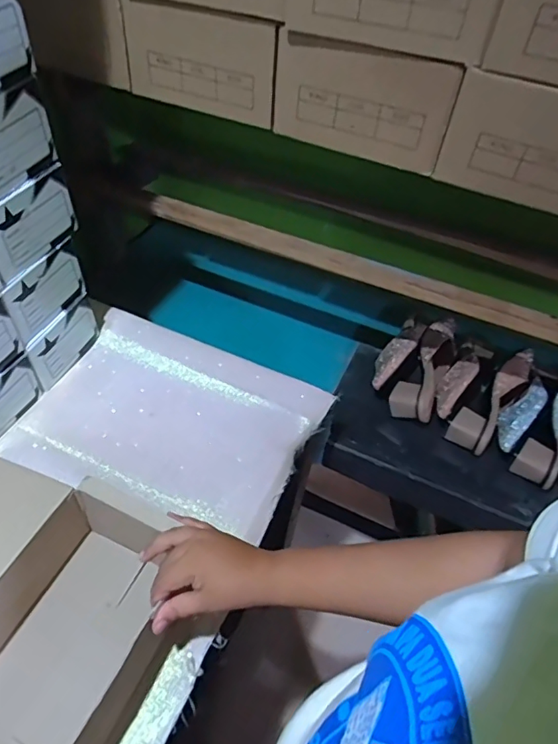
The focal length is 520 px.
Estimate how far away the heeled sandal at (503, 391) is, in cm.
86.5
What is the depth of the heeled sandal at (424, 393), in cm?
90.0
